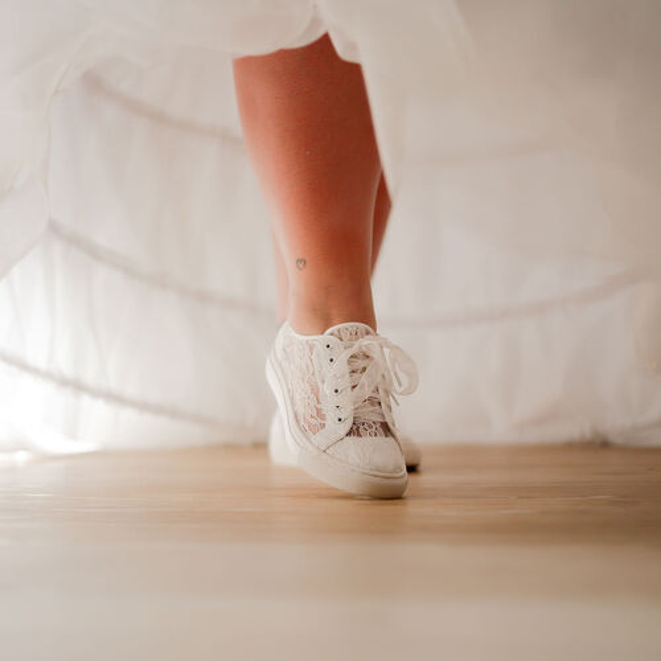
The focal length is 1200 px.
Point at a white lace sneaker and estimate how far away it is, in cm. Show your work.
Location: (343, 406)
Endpoints: (316, 336), (380, 497)
Size in pixels = √((380 − 316)² + (497 − 336)²) = 173 px
True size ≈ 14.5 cm
Depth = focal length × true size ÷ size in pixels = 1200 × 14.5 ÷ 173 = 100.6 cm
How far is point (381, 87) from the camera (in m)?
0.875
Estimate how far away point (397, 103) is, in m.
0.878
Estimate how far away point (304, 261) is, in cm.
107.5
